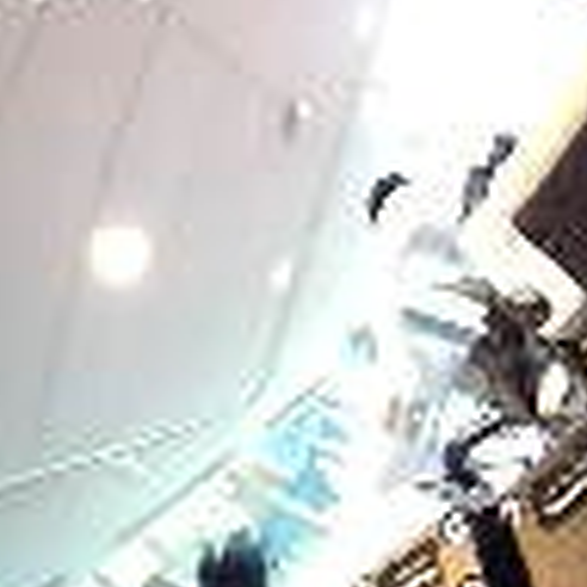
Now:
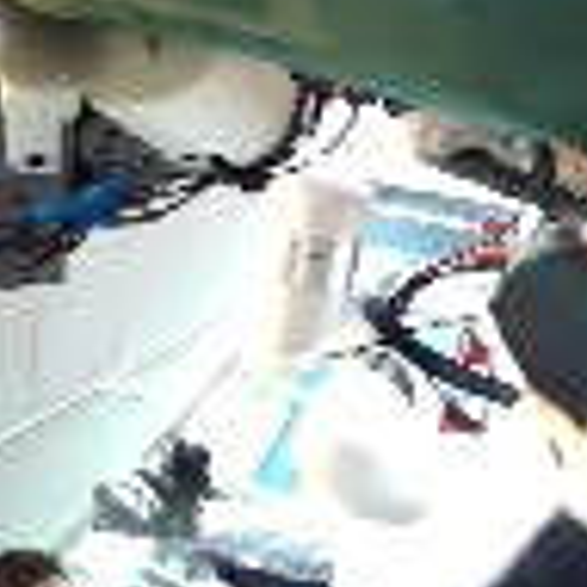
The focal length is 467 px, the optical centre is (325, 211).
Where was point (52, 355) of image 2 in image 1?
[59, 409]
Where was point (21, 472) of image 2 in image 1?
[6, 521]
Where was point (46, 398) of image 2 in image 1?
[47, 451]
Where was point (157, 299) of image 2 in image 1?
[171, 381]
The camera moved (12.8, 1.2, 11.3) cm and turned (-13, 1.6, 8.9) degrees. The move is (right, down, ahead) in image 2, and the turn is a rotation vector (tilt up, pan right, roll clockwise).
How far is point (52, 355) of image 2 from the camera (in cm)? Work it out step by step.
Same point in image 1: (59, 409)
Lens distortion: too large to triangulate
Depth by eye: about 196.4 cm
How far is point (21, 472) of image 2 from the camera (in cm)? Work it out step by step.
Same point in image 1: (6, 521)
Lens distortion: too large to triangulate
Depth by eye: about 179.8 cm
